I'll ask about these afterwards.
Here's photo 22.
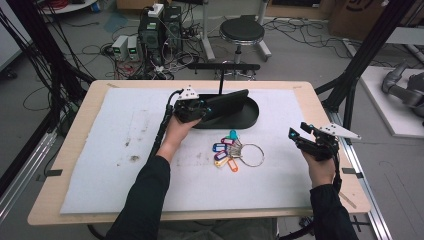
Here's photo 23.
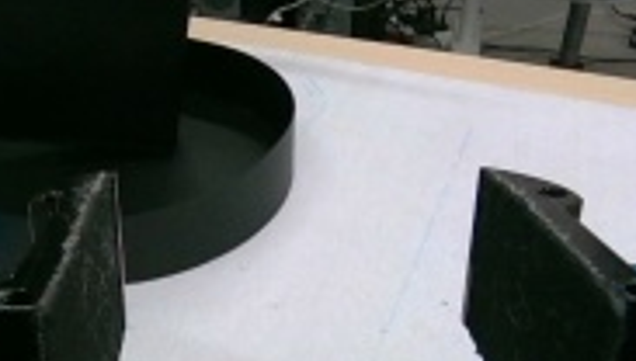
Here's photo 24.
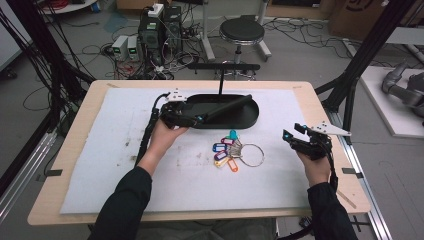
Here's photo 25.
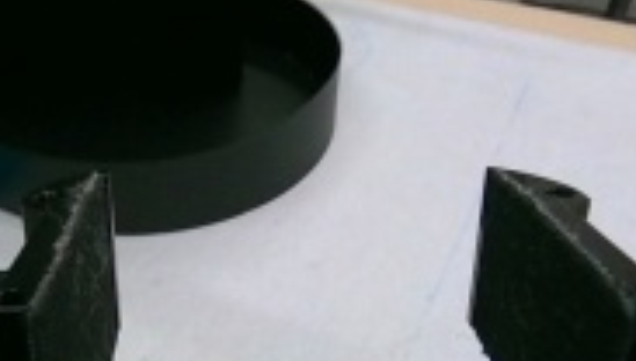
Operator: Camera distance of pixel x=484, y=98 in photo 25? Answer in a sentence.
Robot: Relative to the camera, pixel x=484, y=98 in photo 25 sits at a depth of 0.329 meters.
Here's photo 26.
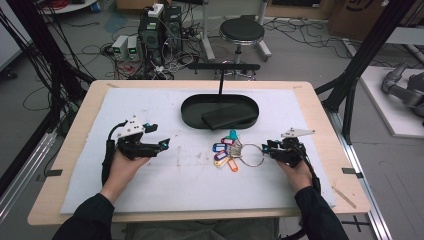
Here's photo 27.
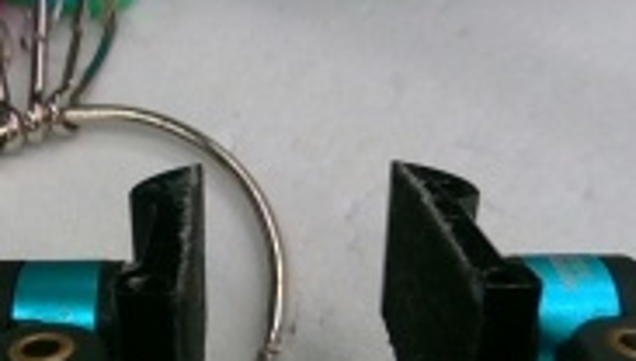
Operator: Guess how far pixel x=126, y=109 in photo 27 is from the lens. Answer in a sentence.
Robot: The distance from the camera to pixel x=126, y=109 in photo 27 is 0.158 meters.
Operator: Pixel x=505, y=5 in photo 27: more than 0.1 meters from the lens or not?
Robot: yes
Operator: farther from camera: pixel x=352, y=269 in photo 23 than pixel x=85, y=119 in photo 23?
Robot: no
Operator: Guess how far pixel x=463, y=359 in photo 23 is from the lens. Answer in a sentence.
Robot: Measured from the camera, pixel x=463, y=359 in photo 23 is 0.239 meters away.
